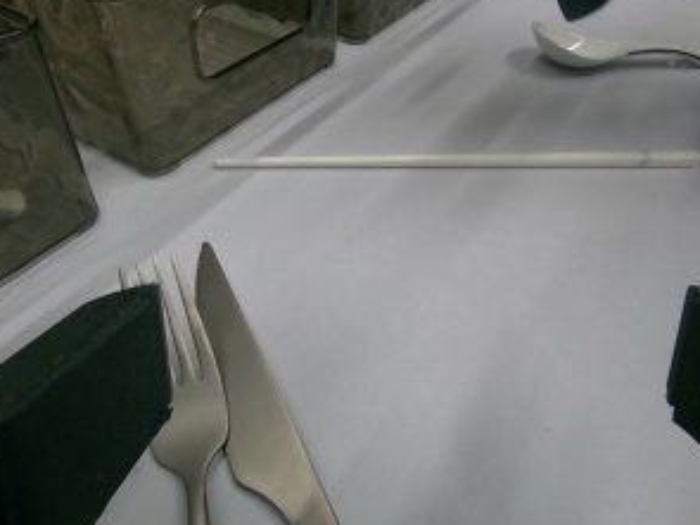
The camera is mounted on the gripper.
Judging by eye, the point at [368, 431] is 154 mm from the camera.
Measured from the camera, the spoon at [615, 48] is 336 mm away.
In this image, the depth of the point at [556, 157] is roughly 259 mm.
